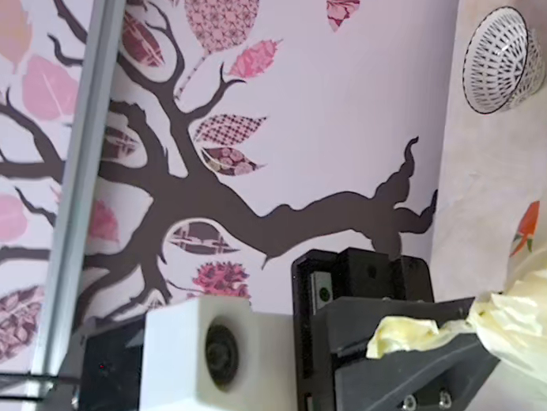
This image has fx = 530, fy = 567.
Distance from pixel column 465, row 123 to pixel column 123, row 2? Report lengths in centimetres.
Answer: Around 42.7 cm, point to point.
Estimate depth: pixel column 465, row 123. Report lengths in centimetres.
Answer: The depth is 67.9 cm.
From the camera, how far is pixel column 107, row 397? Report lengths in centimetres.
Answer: Maybe 19.2 cm.
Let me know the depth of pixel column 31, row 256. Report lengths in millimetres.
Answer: Looks like 675 mm.
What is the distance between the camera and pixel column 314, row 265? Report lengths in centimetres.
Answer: That's 25.4 cm.
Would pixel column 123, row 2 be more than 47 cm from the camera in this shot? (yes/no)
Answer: yes
